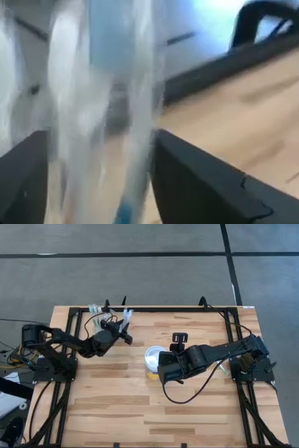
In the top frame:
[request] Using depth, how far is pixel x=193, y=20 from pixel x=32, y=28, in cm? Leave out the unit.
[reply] 125.2
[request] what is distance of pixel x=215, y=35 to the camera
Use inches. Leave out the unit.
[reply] 105.2
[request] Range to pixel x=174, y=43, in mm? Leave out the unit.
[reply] 2546
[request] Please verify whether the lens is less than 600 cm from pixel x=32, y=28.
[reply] Yep.
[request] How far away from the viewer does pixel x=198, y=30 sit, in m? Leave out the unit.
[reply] 2.723
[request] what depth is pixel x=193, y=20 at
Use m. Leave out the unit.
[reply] 2.897
